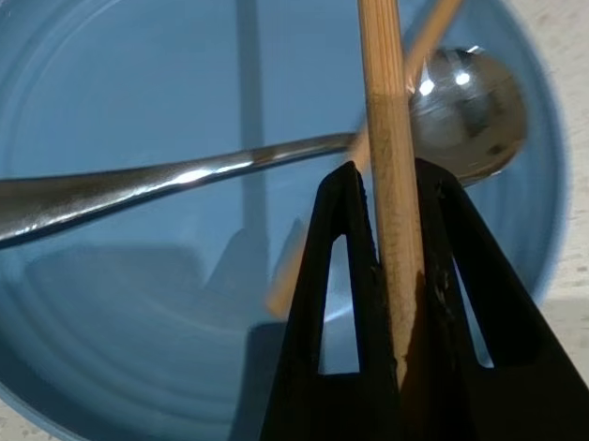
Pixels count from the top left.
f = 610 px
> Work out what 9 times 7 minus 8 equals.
It equals 55.
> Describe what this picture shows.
A black gripper holds a wooden stick, likely a chopstick, above a blue plate with a metal spoon and another wooden stick on it.
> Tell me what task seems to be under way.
The gripper seems to be picking up or placing a wooden stick at the blue plate.
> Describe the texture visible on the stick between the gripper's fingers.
It has a light brown wood grain with fine darker streaks and flecks.
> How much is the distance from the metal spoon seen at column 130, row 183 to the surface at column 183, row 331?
about 0.050 m
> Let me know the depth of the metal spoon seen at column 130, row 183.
about 0.198 m
